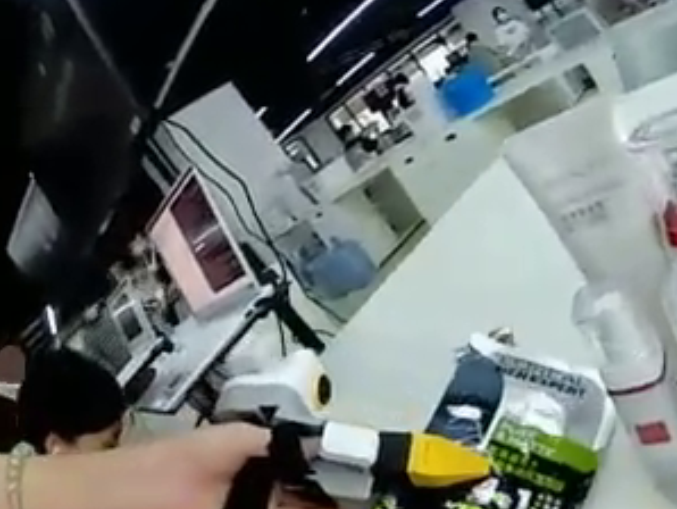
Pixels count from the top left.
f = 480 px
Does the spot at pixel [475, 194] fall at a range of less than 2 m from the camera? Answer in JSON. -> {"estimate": true}
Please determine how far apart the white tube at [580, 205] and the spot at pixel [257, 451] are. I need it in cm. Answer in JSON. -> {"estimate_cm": 22.7}
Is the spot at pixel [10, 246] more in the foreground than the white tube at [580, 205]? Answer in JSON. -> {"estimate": false}
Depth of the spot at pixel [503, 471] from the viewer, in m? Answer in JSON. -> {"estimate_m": 0.239}
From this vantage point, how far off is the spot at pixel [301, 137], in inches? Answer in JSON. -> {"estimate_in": 215.0}
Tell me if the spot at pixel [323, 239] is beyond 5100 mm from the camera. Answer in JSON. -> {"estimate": false}
